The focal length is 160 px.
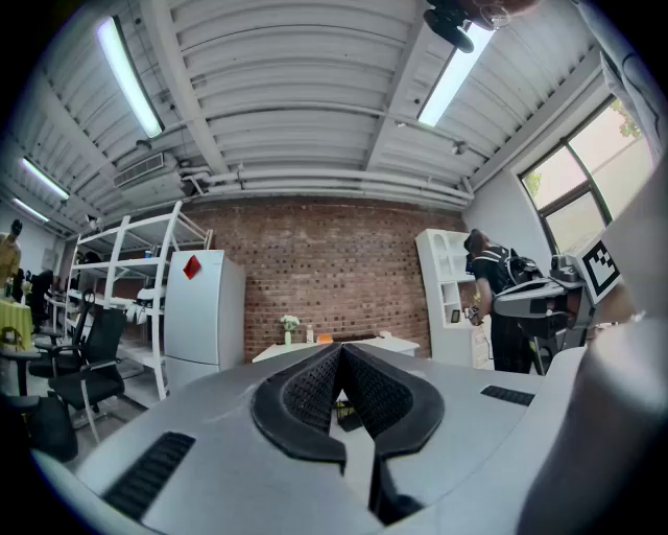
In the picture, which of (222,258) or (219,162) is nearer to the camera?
(222,258)

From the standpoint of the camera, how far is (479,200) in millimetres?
1957

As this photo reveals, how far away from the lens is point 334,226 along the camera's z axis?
1892 mm

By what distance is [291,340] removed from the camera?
148.9 centimetres

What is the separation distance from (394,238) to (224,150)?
2.423 m

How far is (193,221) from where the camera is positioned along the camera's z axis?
1649 millimetres

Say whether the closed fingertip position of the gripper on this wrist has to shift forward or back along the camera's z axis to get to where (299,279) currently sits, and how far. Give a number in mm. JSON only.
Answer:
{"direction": "forward", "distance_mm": 1555}

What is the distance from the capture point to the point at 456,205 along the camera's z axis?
215.4cm

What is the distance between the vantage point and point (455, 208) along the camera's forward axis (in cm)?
227.8

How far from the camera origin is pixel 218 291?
38.08 inches

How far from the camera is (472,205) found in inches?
83.07

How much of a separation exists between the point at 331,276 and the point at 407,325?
41.59 inches

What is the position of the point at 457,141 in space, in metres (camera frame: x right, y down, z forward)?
(1.530, -1.596, 1.403)

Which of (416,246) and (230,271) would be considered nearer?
(230,271)

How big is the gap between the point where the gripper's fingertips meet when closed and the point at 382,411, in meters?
0.053

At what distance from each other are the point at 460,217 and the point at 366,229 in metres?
1.883

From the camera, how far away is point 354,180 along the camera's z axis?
5.947 ft

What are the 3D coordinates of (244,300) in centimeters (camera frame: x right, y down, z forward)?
(-98.9, 36.3, 152.2)

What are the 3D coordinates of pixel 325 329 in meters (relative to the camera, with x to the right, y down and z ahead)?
(-0.130, 0.656, 1.565)

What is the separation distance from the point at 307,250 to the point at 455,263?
178.1cm

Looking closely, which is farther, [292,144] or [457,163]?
[457,163]

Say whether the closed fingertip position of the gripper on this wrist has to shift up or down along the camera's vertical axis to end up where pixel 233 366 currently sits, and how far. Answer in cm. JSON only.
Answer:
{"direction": "down", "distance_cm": 78.4}

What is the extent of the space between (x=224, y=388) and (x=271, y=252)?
1797 millimetres

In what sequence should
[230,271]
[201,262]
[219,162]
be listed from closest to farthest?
1. [201,262]
2. [230,271]
3. [219,162]

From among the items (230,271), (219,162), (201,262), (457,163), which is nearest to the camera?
(201,262)

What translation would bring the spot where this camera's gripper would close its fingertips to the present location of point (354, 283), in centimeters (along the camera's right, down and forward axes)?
(17.7, 13.9, 162.9)

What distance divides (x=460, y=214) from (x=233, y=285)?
347.8cm
